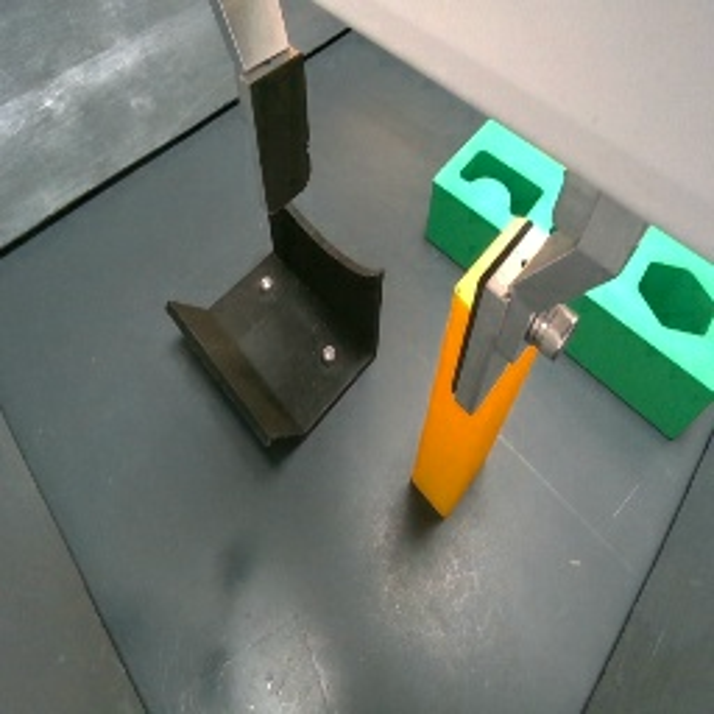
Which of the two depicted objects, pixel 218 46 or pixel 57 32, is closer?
pixel 57 32

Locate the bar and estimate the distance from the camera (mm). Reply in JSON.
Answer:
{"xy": [456, 433], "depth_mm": 228}

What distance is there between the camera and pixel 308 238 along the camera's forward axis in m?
0.33

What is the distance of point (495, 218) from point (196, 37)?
0.35 meters

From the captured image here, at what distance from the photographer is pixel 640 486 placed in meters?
0.30

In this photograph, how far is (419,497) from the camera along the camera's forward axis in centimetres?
29.8

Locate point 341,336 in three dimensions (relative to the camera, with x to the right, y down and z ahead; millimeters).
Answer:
(-6, -12, 346)

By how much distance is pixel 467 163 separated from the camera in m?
0.37

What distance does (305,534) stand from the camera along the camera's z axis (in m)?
0.29

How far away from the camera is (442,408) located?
0.748 ft

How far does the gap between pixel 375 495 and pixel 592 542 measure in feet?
0.48

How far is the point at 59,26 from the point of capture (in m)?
0.40

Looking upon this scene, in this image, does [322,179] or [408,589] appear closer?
[408,589]

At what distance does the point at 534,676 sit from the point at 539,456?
0.11 meters

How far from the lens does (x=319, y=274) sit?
34.0 centimetres

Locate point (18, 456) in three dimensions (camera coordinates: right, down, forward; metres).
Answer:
(-0.227, 0.051, 0.296)

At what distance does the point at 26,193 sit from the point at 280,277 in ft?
0.80

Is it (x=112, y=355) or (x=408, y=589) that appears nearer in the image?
(x=408, y=589)
